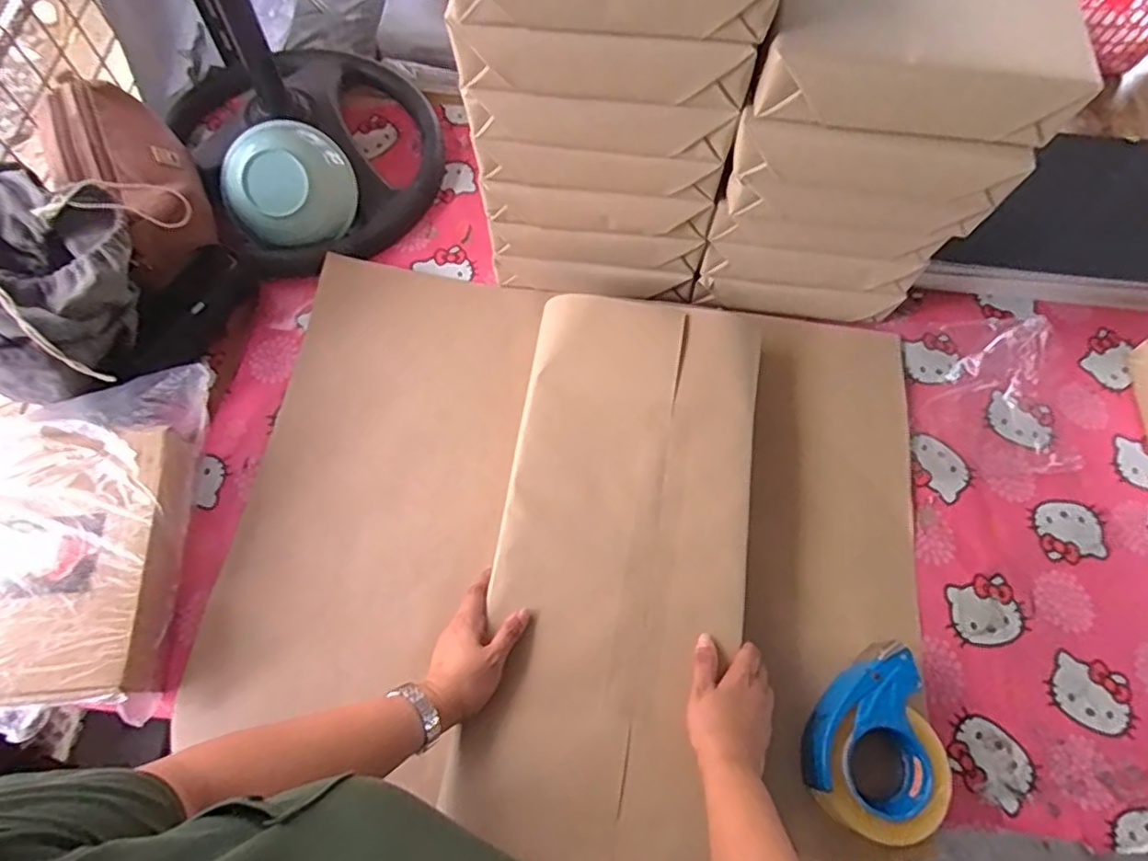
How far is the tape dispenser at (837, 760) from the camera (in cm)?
63.0
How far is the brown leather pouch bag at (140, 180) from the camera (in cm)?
77.6
